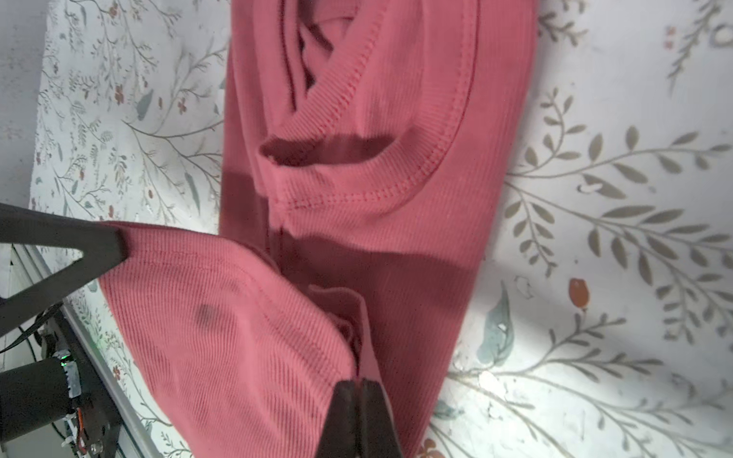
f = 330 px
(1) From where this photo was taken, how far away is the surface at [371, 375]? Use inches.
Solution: around 4.9 inches
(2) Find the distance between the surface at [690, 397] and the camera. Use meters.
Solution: around 0.103 meters
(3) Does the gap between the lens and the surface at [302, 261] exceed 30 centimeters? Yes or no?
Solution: no
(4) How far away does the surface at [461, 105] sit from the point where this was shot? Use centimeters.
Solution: around 12.4 centimeters
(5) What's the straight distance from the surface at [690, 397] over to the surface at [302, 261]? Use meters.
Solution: around 0.145 meters
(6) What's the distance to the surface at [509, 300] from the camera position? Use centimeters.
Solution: around 12.8 centimeters
